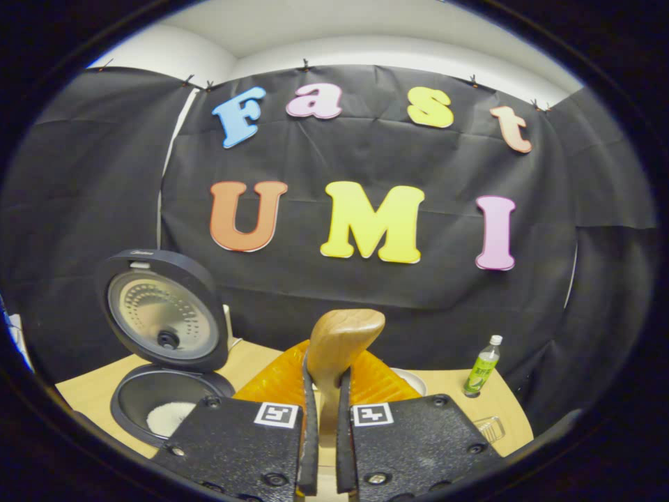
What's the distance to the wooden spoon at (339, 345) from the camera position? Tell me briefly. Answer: Along the camera's viewing axis, the wooden spoon at (339, 345) is 89mm out.
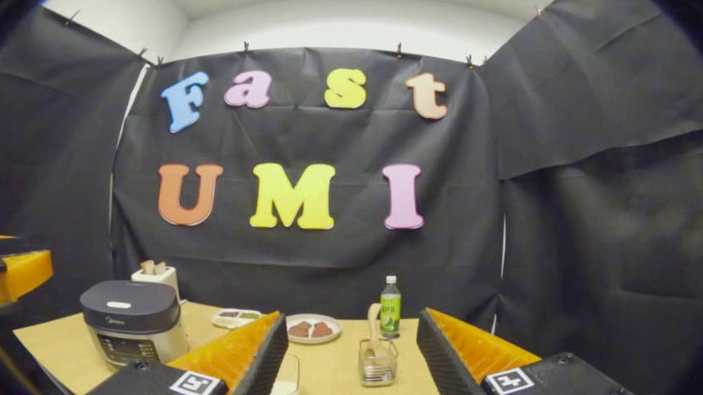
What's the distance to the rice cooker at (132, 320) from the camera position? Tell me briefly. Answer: Along the camera's viewing axis, the rice cooker at (132, 320) is 289mm out.
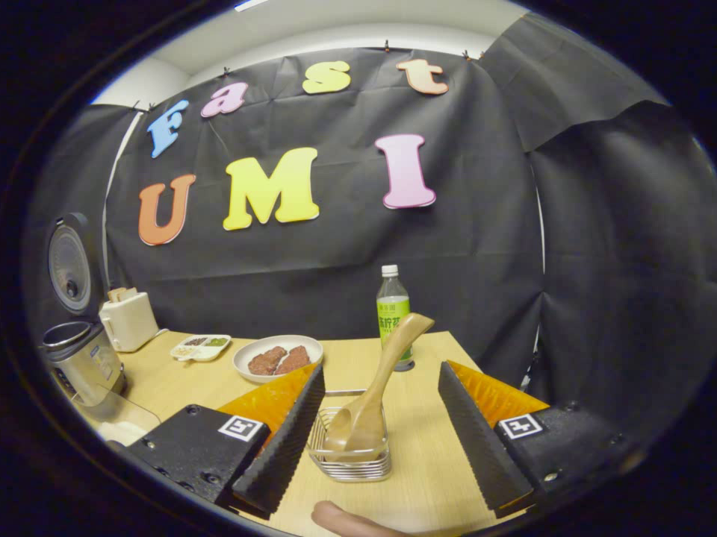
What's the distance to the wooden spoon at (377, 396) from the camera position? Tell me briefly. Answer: Along the camera's viewing axis, the wooden spoon at (377, 396) is 178mm out.
